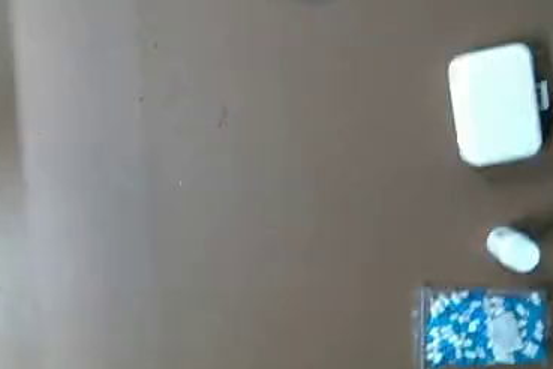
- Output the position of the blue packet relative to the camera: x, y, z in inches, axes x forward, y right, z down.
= (24.2, 9.7, 5.6)
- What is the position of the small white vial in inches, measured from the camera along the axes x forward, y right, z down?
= (22.4, 10.0, 2.1)
